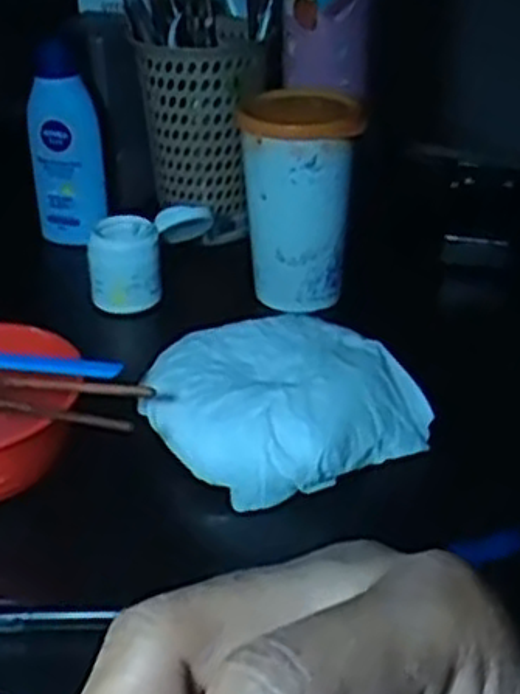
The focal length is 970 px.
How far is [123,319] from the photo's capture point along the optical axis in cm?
62.6

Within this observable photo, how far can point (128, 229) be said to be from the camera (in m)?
0.591

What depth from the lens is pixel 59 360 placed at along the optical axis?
46.8cm

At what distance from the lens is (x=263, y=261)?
0.598 metres

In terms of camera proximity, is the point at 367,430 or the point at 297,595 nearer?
the point at 297,595

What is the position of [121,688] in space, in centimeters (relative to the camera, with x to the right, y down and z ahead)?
(-2.4, 5.9, 17.1)

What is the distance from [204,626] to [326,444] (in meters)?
0.268

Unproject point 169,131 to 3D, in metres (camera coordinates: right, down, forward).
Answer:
(-0.061, -0.147, 0.658)

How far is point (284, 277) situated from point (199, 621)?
42.8cm

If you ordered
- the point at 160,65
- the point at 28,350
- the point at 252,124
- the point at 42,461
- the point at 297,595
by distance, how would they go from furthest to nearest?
the point at 160,65 → the point at 252,124 → the point at 28,350 → the point at 42,461 → the point at 297,595

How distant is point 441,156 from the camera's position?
730 millimetres

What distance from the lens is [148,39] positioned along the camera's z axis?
0.637 metres

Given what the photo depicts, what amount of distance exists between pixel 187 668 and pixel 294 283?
437mm

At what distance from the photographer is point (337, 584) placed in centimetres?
19.4

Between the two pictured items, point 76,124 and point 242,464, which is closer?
point 242,464

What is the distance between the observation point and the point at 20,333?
0.483 meters

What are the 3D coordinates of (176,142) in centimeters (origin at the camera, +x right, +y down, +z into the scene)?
(-5.7, -14.0, 66.0)

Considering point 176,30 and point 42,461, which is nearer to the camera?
point 42,461

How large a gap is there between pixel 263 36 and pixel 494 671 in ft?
1.769

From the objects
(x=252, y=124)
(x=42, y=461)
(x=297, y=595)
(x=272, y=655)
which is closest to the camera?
(x=272, y=655)

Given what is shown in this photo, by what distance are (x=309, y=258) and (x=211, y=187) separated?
0.394ft

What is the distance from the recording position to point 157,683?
17.2 cm

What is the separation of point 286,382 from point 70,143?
0.282 m
